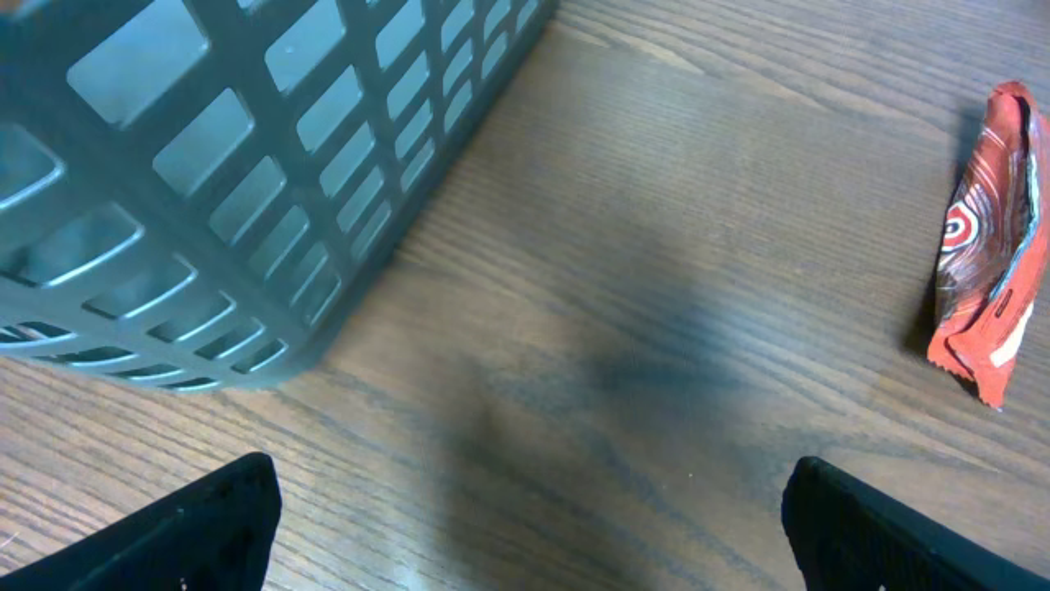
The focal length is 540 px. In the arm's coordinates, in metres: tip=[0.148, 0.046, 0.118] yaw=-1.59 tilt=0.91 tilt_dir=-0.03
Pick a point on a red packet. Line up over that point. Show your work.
Red packet: pixel (996, 230)
Where the gripper would land: (518, 524)
Gap right in the image ≈ 0.216 m
Gap up in the image ≈ 0.123 m
Image right, in the arm's axes = (cos(yaw), sin(yaw)) = (cos(-1.59), sin(-1.59)) = (-0.019, -1.000)
Image up, in the arm's axes = (-sin(yaw), cos(yaw)) = (1.000, -0.019)
Move = gap right · image right + gap up · image up = 0.216 · (-0.019, -1.000) + 0.123 · (1.000, -0.019) = (0.119, -0.218) m
New position = tip + move = (0.148, 0.046) + (0.119, -0.218) = (0.267, -0.172) m
Length of the move = √(0.119² + (-0.218)²) = 0.248 m
Lined up already (within 0.02 m)? 0.248 ≥ 0.02, so no
